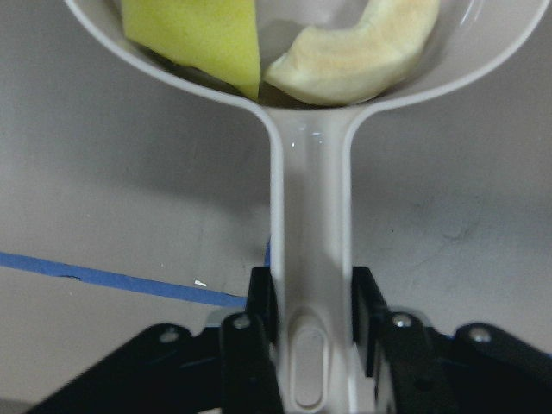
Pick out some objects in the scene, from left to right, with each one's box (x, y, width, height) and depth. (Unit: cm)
blue tape: [0, 252, 246, 55]; 25.9 cm
yellow fruit chunk: [122, 0, 138, 99]; 17.0 cm
peeled banana piece: [264, 0, 176, 106]; 17.4 cm

